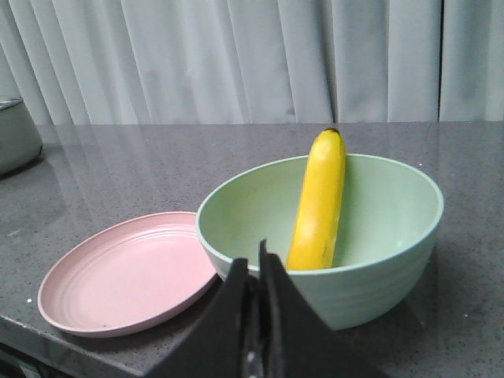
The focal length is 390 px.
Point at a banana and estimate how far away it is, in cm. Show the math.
Position in the image: (319, 205)
Edges: (301, 197), (342, 204)
Apparent size = √((342 - 301)² + (204 - 197)²) = 42 px
Real size ≈ 4.0 cm
Distance from the camera = focal length × real size / apparent size = 390 × 4.0 / 42 = 37.1 cm
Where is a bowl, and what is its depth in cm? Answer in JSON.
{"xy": [370, 276], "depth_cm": 24.5}
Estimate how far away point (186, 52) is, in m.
0.924
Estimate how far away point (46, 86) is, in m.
1.238
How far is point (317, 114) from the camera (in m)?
0.830
